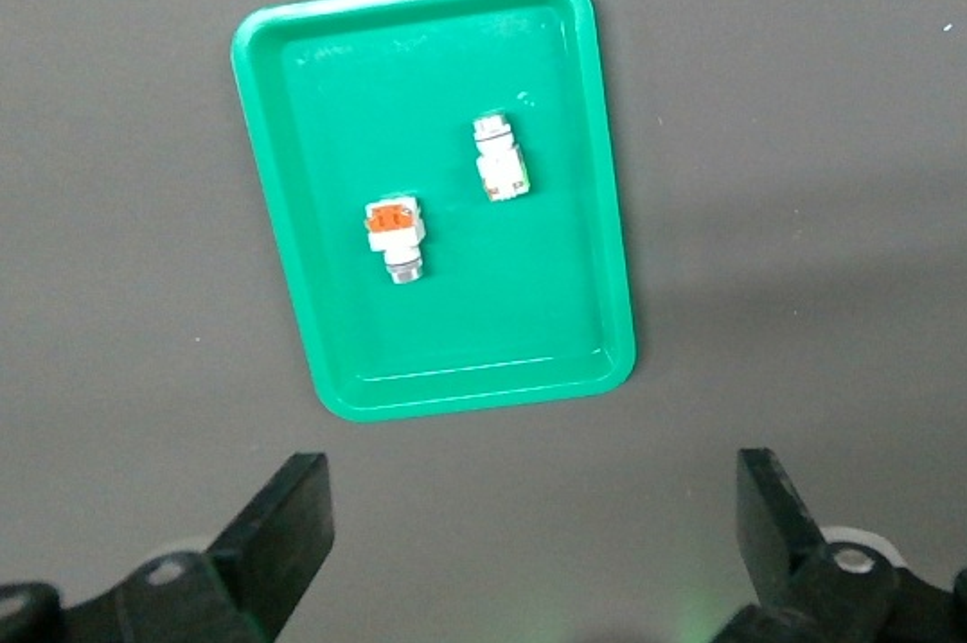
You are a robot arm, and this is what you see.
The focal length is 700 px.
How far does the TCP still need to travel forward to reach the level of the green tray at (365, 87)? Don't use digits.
Fifteen inches.
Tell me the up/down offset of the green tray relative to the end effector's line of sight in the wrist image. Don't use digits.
Up: six inches.
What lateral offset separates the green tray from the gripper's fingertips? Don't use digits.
Left: six inches.
